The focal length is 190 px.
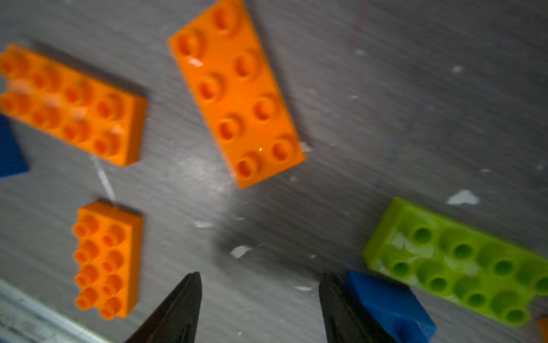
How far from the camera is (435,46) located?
2.71 inches

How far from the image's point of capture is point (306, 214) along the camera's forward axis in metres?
0.092

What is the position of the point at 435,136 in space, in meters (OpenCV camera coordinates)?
(0.067, -0.013, 0.076)

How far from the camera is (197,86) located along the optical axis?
0.244 feet

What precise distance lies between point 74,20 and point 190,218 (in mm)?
100

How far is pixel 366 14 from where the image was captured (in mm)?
69

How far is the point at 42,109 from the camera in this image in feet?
0.289

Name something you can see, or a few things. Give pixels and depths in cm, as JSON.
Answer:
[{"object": "long green brick", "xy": [457, 261], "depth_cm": 7.8}]

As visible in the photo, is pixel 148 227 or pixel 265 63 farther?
pixel 148 227

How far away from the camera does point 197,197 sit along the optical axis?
0.099 metres

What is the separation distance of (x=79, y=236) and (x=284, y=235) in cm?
11.0

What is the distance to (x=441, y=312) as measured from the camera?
0.314 feet

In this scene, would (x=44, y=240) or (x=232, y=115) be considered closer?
(x=232, y=115)

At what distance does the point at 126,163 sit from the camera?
92 mm

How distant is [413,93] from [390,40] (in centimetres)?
2.0

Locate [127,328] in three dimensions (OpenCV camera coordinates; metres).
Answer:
(-0.098, 0.102, 0.135)

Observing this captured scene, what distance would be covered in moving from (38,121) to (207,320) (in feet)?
0.434
